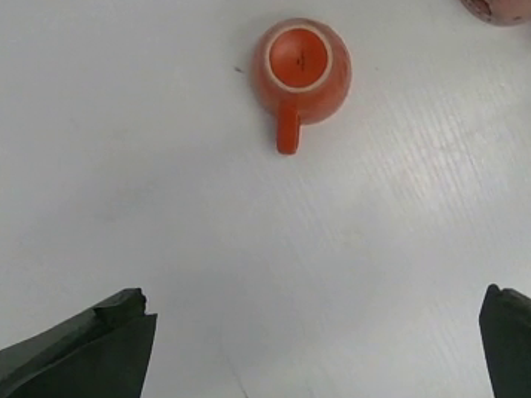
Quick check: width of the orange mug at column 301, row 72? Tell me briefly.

Close to 57 millimetres.

